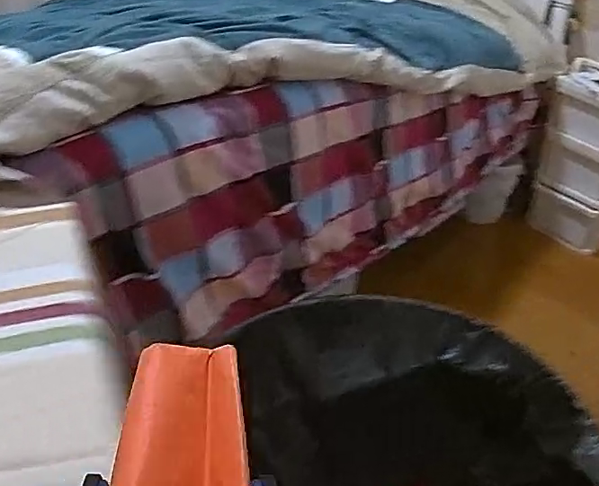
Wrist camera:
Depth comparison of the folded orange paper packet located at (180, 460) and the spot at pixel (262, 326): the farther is the spot at pixel (262, 326).
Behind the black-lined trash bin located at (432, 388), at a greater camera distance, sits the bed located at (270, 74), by 32 centimeters.
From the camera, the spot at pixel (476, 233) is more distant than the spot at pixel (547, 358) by 47 centimeters.
